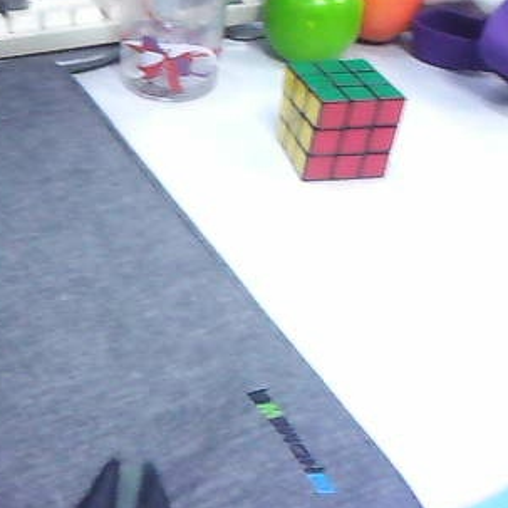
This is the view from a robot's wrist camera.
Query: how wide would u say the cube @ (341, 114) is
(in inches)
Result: 3.0 inches
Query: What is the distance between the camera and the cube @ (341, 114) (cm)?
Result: 45.1 centimetres
